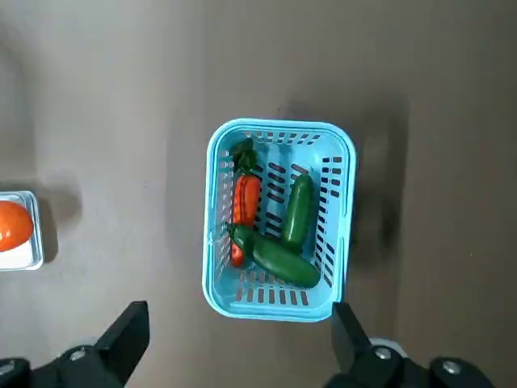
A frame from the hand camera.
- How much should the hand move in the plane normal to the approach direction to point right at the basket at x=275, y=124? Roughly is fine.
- Right: 28mm; up: 117mm.
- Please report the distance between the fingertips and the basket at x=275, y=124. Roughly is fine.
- 296mm.
